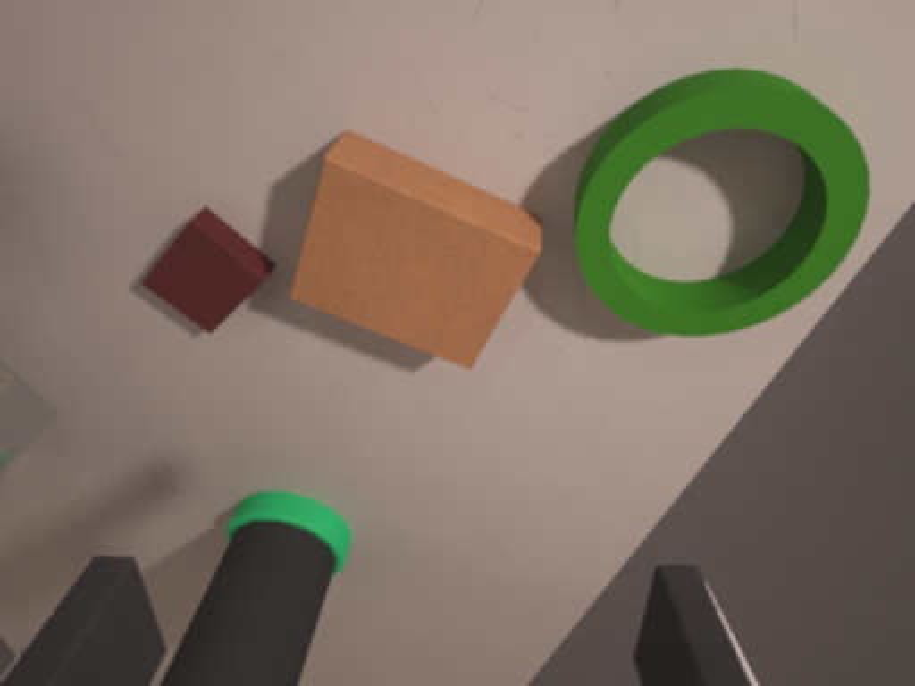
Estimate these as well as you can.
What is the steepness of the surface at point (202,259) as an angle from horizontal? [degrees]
0°
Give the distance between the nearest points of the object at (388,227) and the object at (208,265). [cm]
1.7 cm
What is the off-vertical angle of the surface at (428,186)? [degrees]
0°
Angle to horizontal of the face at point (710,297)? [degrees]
90°
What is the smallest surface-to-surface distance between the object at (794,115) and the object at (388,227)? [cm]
1.3 cm
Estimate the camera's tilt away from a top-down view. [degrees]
39°
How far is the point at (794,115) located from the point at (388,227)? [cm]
14.5 cm
